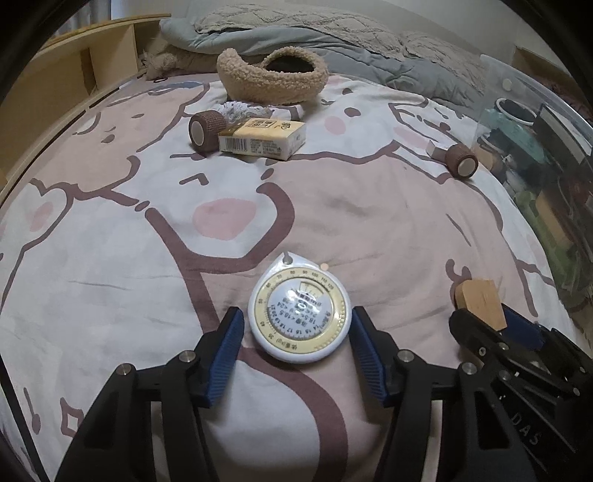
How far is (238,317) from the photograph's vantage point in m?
0.10

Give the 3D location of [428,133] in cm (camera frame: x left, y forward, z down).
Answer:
(-22.0, 28.7, -19.8)

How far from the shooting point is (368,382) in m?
0.08

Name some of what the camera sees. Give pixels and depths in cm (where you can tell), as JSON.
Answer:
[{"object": "fuzzy beige slipper", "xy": [272, 80], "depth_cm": 19.8}, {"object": "yellow box", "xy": [264, 139], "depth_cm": 18.1}, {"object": "clear bin", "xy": [549, 178]}]

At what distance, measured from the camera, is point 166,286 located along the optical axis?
11.6cm

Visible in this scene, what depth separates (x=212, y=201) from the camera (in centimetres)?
16.2

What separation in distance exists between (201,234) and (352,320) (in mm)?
106

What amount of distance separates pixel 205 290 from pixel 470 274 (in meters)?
0.18

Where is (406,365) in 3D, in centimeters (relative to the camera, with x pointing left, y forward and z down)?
(-4.0, 6.8, 4.0)

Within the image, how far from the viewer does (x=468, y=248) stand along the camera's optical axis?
0.15m

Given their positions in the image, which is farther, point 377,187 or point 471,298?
point 377,187

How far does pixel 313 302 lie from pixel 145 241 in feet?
0.39

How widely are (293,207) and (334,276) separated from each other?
0.06 metres

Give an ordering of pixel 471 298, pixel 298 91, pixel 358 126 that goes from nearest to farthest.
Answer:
pixel 471 298 < pixel 298 91 < pixel 358 126

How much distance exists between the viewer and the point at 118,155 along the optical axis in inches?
7.97

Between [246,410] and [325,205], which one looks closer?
[246,410]

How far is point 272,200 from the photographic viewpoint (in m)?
0.16

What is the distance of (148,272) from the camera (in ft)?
0.39
